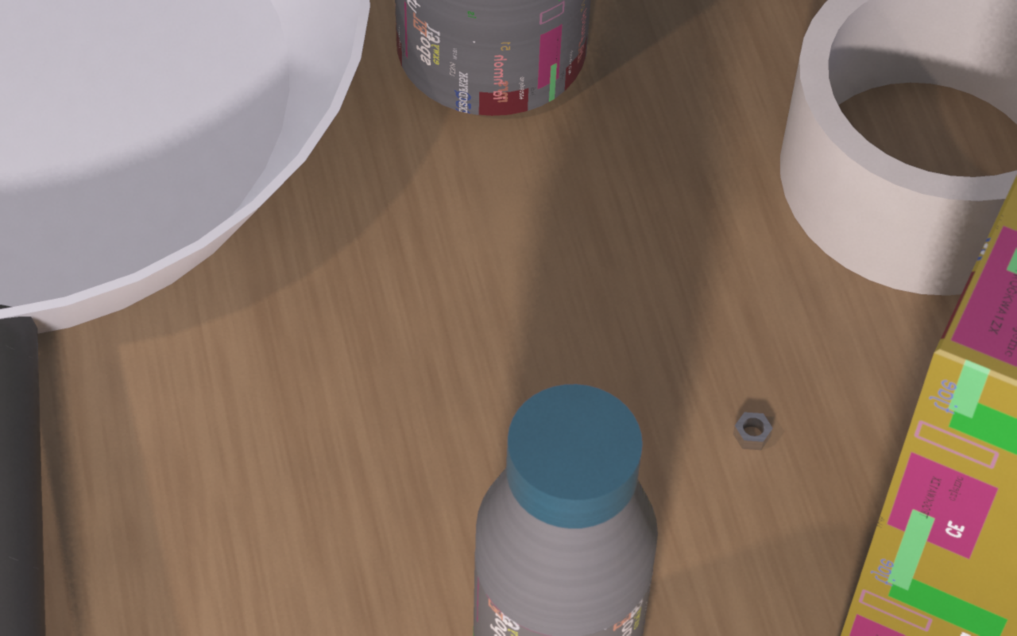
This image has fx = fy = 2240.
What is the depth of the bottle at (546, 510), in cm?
52.5
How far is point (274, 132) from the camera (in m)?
0.709
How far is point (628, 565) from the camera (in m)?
0.517
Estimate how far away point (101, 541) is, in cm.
63.1
